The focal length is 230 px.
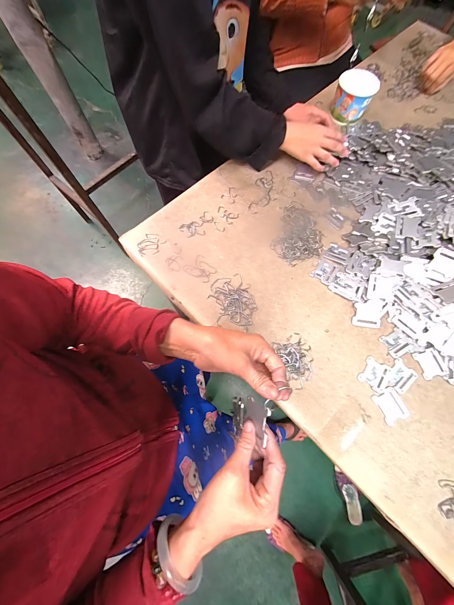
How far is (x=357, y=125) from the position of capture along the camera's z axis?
61.3 cm

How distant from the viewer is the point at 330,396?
0.40 metres

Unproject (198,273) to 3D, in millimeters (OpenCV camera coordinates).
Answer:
(-58, -57, 465)

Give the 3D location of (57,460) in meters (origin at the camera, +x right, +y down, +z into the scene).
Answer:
(-0.143, 0.134, 0.196)

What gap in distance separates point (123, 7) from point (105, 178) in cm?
87.0

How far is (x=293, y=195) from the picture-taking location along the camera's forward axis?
21.18 inches

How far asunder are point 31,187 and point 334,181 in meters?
1.83

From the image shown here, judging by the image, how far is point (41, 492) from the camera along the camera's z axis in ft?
0.59

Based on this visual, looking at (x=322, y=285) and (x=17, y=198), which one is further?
(x=17, y=198)

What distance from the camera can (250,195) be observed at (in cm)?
53.3

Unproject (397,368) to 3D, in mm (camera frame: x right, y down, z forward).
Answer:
(306, 119, 417)

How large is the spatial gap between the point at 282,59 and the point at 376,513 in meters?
1.76

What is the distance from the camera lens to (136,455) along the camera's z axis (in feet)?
0.80

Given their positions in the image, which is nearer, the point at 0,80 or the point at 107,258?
the point at 0,80

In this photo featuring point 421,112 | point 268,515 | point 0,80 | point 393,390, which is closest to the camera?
point 268,515

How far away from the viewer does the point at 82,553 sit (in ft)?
0.63

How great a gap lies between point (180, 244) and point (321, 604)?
3.389ft

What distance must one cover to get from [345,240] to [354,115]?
365 mm

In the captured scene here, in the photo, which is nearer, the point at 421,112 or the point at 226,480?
the point at 226,480

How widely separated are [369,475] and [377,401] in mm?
111

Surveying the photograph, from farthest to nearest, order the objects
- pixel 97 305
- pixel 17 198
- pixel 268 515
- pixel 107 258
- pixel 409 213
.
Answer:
pixel 17 198 > pixel 107 258 > pixel 409 213 > pixel 97 305 > pixel 268 515

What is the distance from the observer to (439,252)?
42.7 cm

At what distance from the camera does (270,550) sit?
0.92m
